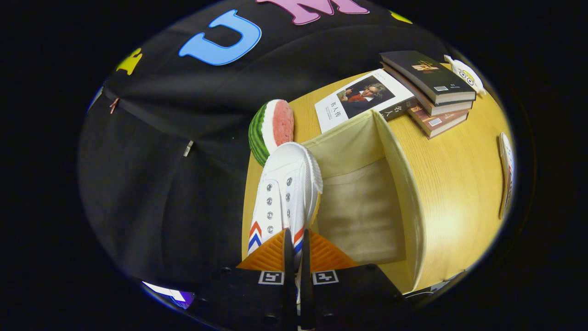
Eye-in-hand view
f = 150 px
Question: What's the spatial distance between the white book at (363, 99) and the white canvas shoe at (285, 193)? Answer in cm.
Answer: Approximately 35.3 cm.

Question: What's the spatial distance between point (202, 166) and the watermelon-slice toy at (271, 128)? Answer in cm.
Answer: Approximately 71.5 cm.

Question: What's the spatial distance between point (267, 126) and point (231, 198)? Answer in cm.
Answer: Approximately 73.3 cm.

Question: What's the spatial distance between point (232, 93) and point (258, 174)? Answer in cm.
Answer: Approximately 49.6 cm.

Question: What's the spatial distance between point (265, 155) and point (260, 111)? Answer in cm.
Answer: Approximately 19.7 cm.

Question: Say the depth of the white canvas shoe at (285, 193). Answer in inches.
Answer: 5.9 in from the camera.

